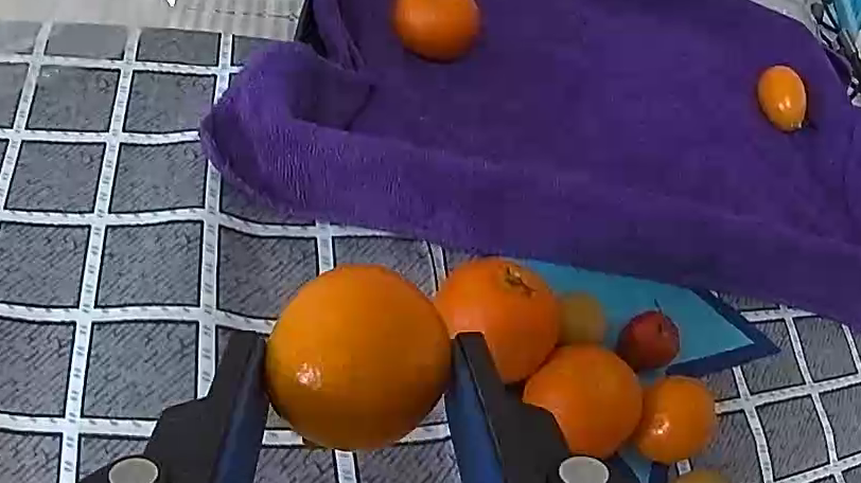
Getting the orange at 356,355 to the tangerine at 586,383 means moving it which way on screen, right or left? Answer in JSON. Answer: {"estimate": "right"}
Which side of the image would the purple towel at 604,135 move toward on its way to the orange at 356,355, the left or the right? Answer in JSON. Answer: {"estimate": "left"}
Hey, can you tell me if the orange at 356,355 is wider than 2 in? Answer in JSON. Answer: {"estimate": false}
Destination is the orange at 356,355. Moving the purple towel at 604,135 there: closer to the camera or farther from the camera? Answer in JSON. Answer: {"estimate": "closer"}
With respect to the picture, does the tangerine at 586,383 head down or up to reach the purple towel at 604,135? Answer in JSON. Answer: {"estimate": "up"}
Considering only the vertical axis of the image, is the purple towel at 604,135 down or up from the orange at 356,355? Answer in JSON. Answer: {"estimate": "up"}
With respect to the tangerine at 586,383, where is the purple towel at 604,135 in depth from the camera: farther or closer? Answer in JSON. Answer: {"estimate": "farther"}
